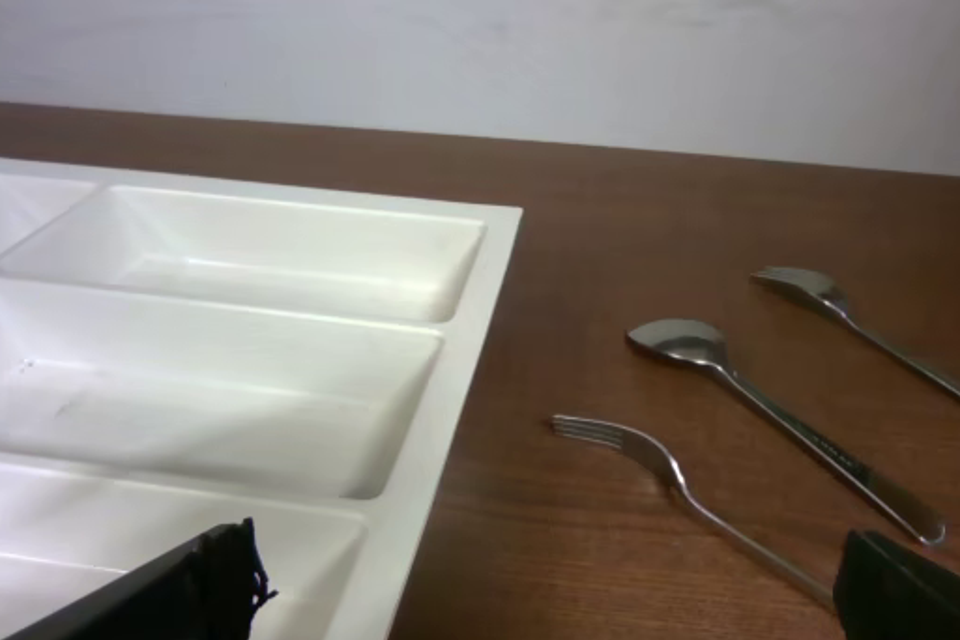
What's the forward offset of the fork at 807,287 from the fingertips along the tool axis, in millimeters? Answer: 306 mm
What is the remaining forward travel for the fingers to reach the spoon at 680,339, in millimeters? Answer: 251 mm
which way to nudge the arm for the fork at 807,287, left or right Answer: right
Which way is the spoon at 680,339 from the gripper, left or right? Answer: right
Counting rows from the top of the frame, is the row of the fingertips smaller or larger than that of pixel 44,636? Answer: smaller
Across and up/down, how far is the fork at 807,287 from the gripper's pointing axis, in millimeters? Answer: 172 mm right, 66 mm down
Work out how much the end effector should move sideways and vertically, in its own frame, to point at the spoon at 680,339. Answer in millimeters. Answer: 78 mm right, 79 mm down
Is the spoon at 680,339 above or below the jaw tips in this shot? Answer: above
